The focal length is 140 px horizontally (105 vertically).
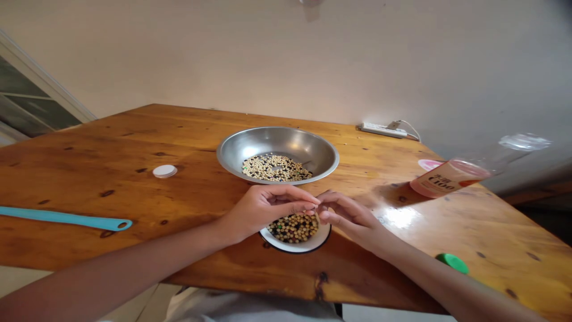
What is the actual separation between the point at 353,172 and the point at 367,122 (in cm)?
41.1

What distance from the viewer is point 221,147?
0.282m

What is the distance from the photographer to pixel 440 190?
0.988 ft

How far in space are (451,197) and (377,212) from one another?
8.75 inches

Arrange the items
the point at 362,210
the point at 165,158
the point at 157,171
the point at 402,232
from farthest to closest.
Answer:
the point at 165,158, the point at 157,171, the point at 402,232, the point at 362,210

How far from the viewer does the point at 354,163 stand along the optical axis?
1.306 ft

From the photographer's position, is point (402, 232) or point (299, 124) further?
point (299, 124)

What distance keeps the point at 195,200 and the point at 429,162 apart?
667 millimetres

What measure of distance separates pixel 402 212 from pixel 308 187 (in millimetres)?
196

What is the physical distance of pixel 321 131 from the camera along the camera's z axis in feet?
1.859

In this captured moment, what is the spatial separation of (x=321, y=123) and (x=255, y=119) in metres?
0.291

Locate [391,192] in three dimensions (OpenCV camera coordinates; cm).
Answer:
(25.6, 9.6, 32.4)

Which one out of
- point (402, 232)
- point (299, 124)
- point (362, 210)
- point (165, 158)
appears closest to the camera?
point (362, 210)

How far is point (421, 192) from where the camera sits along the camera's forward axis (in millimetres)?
325

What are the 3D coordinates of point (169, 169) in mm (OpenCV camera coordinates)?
(-243, 22, 305)

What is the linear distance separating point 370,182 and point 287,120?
45.6 cm

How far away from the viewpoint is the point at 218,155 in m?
0.263

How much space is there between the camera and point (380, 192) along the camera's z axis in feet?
1.055

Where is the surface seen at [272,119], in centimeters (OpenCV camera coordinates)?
(-3.6, -24.3, 61.2)

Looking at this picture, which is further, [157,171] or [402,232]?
[157,171]

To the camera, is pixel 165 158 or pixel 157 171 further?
pixel 165 158

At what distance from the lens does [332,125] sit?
61.7 cm

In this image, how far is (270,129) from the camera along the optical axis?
33.4cm
